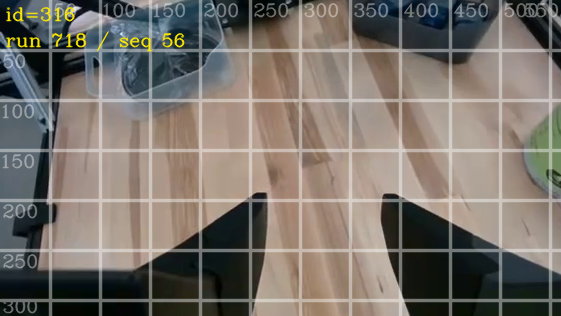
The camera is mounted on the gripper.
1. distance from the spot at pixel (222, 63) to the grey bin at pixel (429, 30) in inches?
11.3 inches
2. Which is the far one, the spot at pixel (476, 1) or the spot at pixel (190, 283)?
the spot at pixel (476, 1)
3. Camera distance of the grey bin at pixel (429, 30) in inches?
16.5 inches
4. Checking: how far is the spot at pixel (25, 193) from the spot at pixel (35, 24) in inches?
11.0 inches
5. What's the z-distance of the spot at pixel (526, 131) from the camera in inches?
15.2 inches
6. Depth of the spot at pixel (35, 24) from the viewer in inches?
21.6 inches
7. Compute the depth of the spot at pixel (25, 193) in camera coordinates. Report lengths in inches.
19.9 inches
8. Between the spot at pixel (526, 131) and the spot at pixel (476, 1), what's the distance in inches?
7.1 inches
